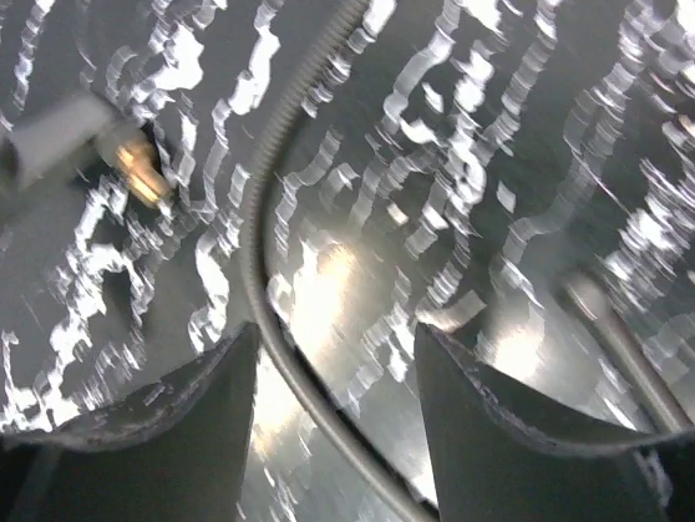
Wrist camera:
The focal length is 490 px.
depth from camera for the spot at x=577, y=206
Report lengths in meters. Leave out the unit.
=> 0.256
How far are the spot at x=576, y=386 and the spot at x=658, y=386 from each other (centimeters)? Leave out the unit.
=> 3.6
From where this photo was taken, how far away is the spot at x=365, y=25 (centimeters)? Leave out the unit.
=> 28.6
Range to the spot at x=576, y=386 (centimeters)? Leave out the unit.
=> 25.3
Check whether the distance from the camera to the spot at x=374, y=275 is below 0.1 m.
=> No.
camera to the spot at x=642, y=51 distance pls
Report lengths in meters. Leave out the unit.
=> 0.251
